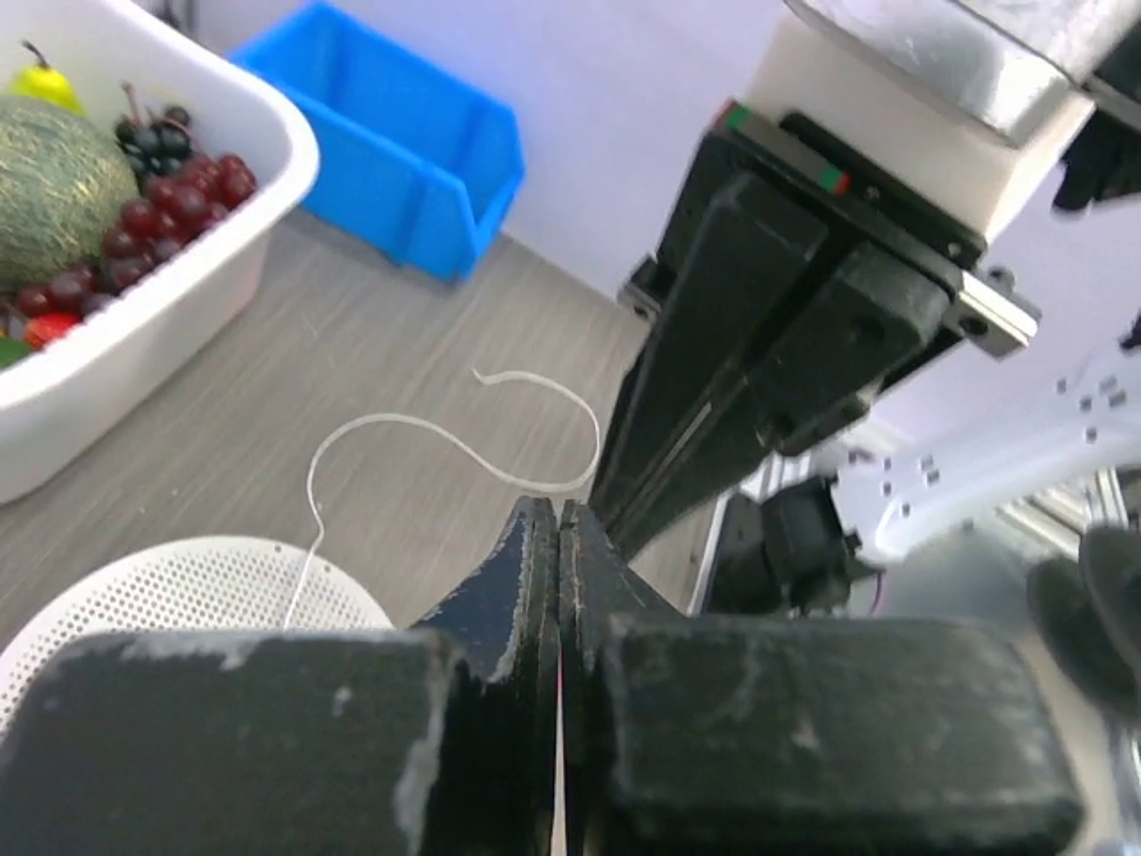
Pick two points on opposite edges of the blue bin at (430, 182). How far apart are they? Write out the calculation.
Physical size ≈ 17.6 cm
Edge pixels: (322, 218), (414, 57)
Size in the image = √((414 − 322)² + (218 − 57)²) = 185 px
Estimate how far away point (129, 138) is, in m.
0.500
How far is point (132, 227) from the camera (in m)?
0.413
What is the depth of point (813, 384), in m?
0.153
